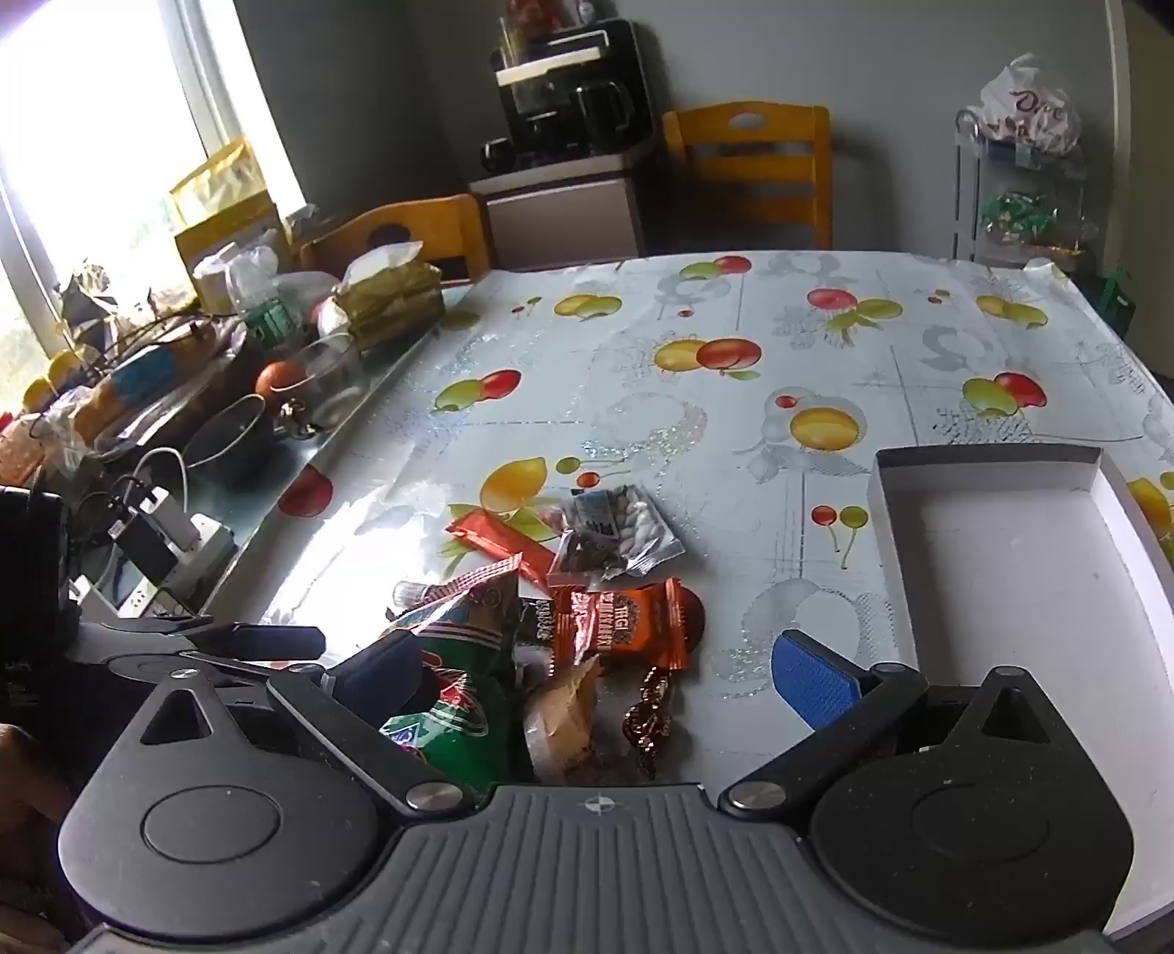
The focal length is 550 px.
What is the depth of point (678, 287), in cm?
61.9
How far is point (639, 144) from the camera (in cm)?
111.8
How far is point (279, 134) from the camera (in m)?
0.864
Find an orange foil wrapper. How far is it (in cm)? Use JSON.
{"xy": [642, 621], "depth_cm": 29.1}
